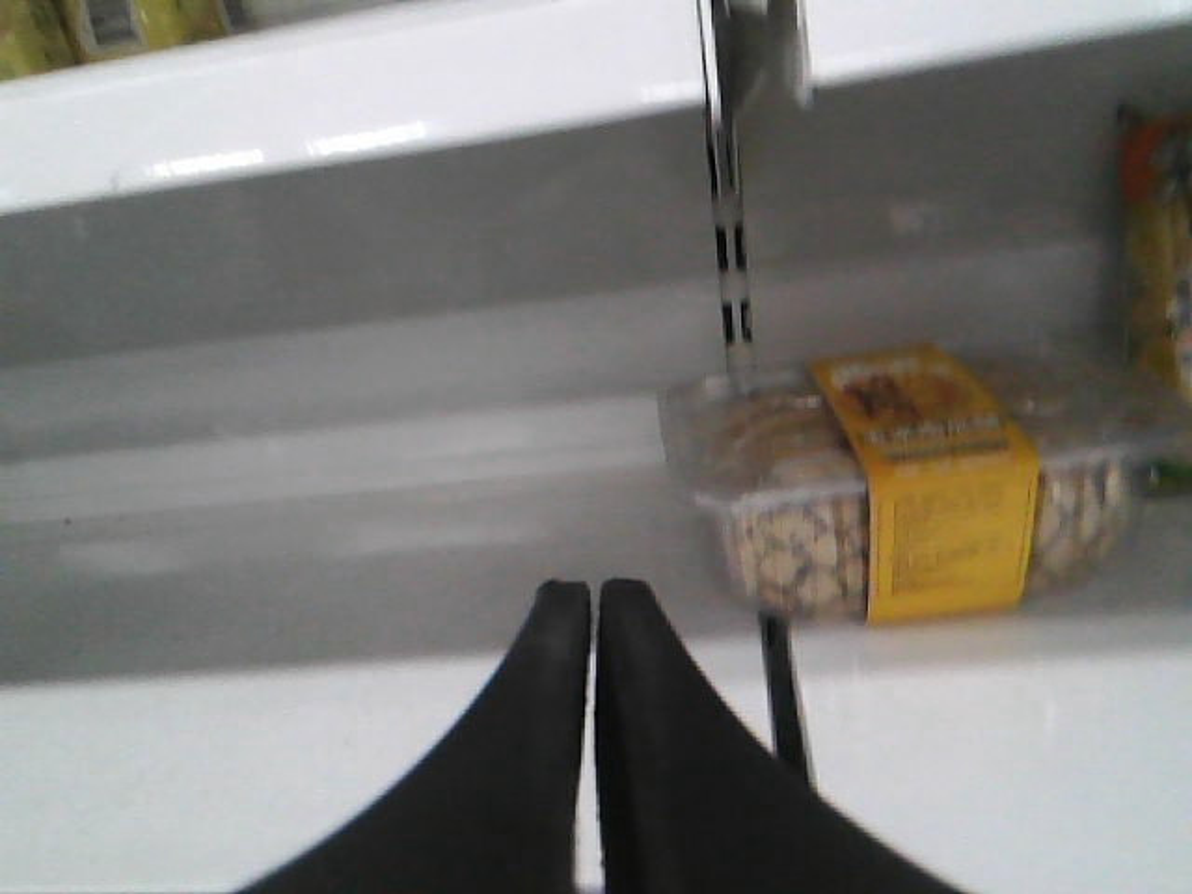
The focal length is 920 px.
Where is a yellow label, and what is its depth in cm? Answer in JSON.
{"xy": [904, 485], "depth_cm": 40.4}
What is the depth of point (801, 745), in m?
0.40
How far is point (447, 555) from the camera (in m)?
0.59
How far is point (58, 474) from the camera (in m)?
0.73
